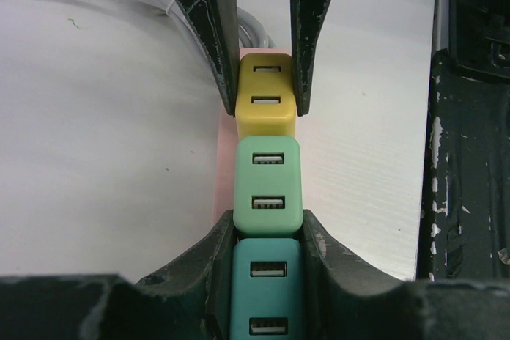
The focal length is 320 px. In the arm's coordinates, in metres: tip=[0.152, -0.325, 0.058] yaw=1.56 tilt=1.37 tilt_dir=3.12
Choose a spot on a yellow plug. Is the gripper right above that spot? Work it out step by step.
Yellow plug: pixel (266, 98)
Where the gripper would land: (270, 216)
Error right in the image ~ -0.002 m
Error up in the image ~ 0.040 m
Image right, in the arm's axes = (cos(yaw), sin(yaw)) = (cos(1.56), sin(1.56)) = (0.011, 1.000)
Image up, in the arm's axes = (-sin(yaw), cos(yaw)) = (-1.000, 0.011)
Move = error right * image right + error up * image up = -0.002 * (0.011, 1.000) + 0.040 * (-1.000, 0.011) = (-0.040, -0.002) m
Goal = tip + move = (0.152, -0.325) + (-0.040, -0.002) = (0.112, -0.327) m
Length of the move = sqrt((-0.040)**2 + (-0.002)**2) = 0.040 m
Lined up (within 0.02 m)? 0.040 >= 0.02, so no
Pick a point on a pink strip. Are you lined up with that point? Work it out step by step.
Pink strip: pixel (227, 128)
Where the gripper would land: (270, 216)
Error right in the image ~ -0.026 m
Error up in the image ~ 0.061 m
Image right, in the arm's axes = (cos(yaw), sin(yaw)) = (cos(1.56), sin(1.56)) = (0.011, 1.000)
Image up, in the arm's axes = (-sin(yaw), cos(yaw)) = (-1.000, 0.011)
Move = error right * image right + error up * image up = -0.026 * (0.011, 1.000) + 0.061 * (-1.000, 0.011) = (-0.061, -0.025) m
Goal = tip + move = (0.152, -0.325) + (-0.061, -0.025) = (0.091, -0.350) m
Length of the move = sqrt((-0.061)**2 + (-0.025)**2) = 0.066 m
Lined up (within 0.02 m)? 0.066 >= 0.02, so no
